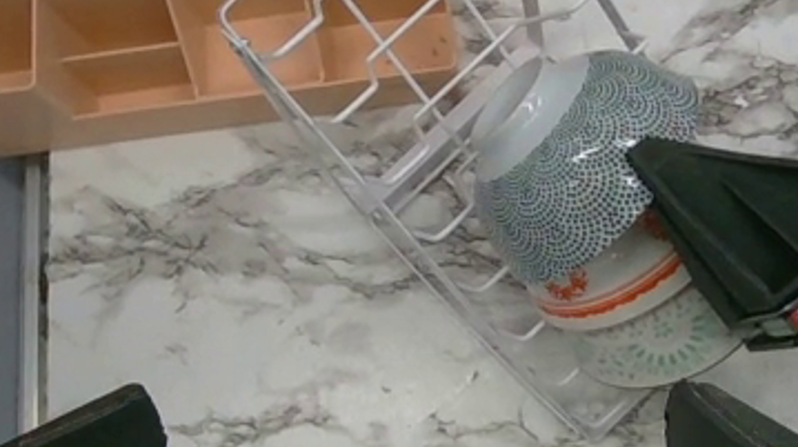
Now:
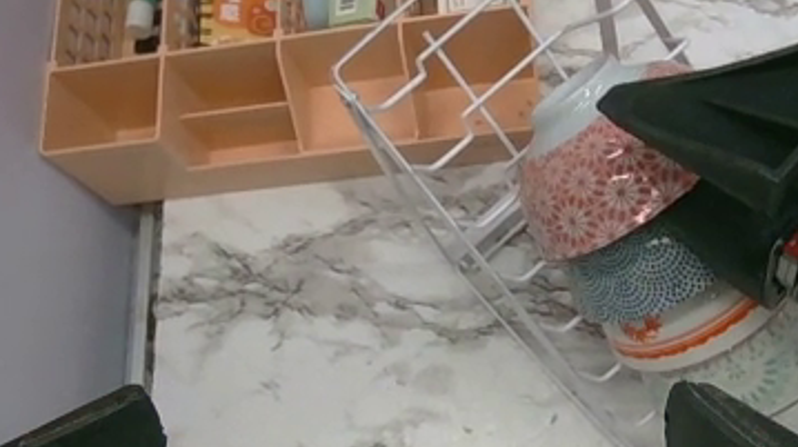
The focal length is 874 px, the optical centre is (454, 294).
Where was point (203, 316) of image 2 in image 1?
[99, 277]
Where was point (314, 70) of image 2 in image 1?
[207, 6]
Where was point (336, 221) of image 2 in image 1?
[240, 171]
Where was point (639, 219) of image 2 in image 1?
moved
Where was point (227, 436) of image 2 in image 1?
hidden
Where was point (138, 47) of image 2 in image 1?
out of view
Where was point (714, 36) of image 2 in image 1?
out of view
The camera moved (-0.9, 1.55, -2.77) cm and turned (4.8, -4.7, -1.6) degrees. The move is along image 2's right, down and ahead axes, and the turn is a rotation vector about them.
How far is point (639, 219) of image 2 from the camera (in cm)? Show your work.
Match in image 1: it moved, so can't triangulate
Estimated depth ≈ 36.6 cm
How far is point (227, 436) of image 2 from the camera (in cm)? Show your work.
Match in image 1: hidden, so can't triangulate
Estimated depth ≈ 58.0 cm
